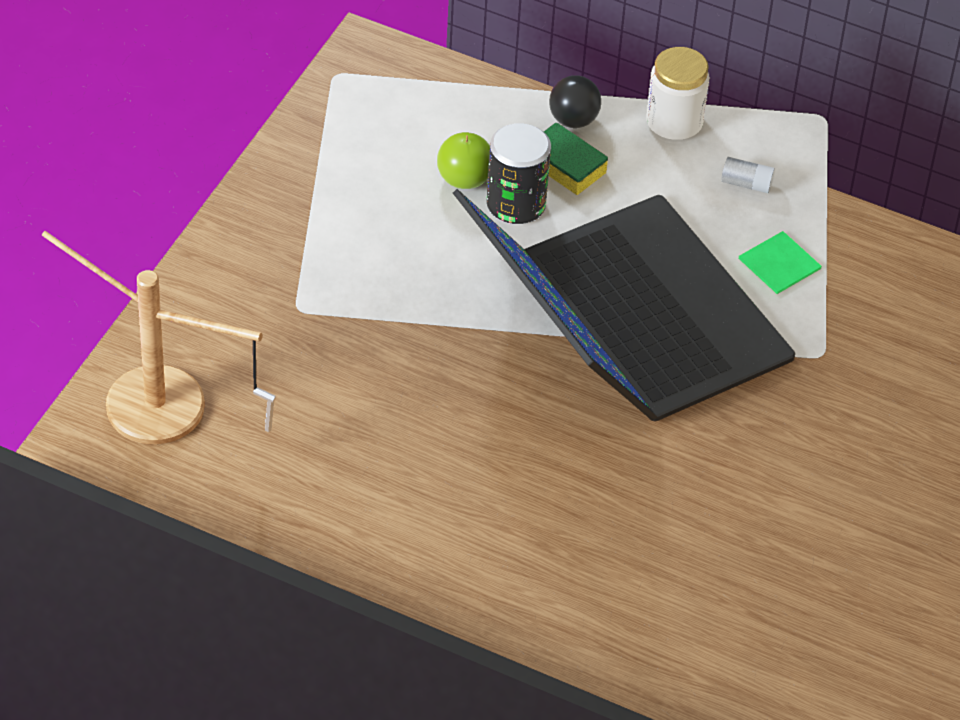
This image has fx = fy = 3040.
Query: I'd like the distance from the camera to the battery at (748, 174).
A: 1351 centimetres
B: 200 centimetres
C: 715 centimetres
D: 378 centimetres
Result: D
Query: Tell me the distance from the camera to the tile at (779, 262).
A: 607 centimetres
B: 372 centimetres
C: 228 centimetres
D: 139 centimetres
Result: B
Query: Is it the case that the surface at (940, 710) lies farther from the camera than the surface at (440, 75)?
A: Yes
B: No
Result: B
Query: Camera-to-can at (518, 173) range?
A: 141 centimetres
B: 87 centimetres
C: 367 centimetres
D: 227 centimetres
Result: C
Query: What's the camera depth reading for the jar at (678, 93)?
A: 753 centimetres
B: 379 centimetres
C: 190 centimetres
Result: B
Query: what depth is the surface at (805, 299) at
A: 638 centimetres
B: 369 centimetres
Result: B
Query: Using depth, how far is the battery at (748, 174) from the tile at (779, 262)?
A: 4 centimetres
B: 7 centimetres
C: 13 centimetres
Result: C
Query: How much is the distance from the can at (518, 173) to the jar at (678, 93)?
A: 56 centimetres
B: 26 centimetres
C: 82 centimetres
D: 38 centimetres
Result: B
